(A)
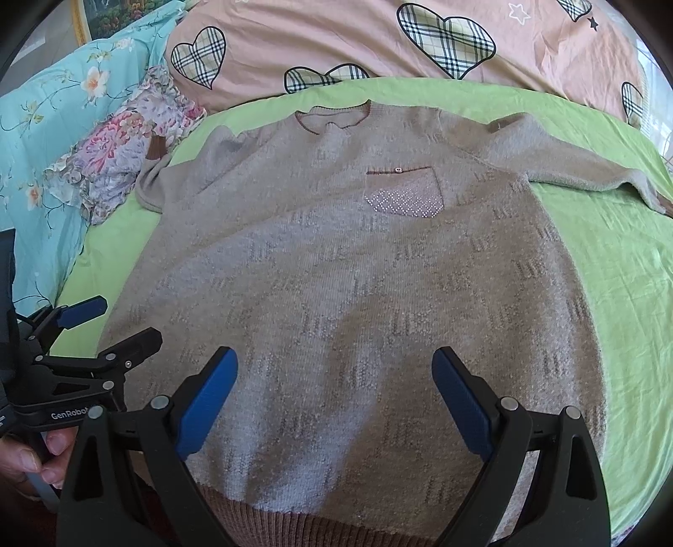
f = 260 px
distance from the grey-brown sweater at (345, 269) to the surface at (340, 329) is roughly 50 millimetres
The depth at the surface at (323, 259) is 206 millimetres.
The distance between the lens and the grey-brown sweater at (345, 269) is 194 millimetres.
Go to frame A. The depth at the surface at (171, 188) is 348 millimetres.
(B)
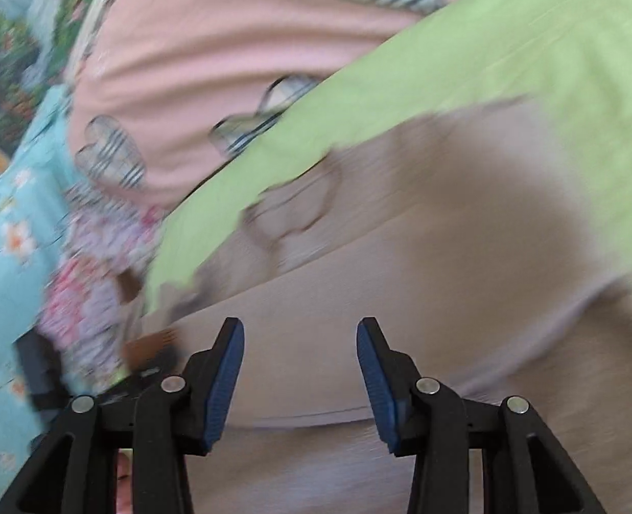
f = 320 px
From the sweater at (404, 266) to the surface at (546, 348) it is 110 millimetres.
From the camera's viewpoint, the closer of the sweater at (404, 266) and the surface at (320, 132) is the sweater at (404, 266).
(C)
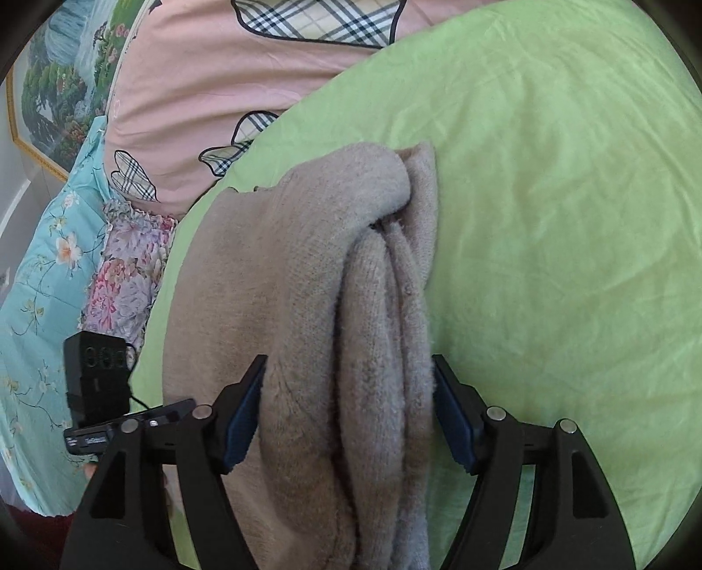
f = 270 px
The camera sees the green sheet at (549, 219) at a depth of 86 millimetres.
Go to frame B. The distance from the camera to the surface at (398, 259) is 212 millimetres.
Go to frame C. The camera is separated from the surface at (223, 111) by 300 millimetres.
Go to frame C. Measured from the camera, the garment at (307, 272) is 97 millimetres away.
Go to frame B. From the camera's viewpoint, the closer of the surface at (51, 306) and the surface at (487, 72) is the surface at (487, 72).
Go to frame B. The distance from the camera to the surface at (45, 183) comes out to 498 millimetres.
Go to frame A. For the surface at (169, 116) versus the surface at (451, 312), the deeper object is the surface at (169, 116).
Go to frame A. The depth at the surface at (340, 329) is 163 millimetres.
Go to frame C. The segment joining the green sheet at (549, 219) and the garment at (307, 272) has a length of 103 millimetres.
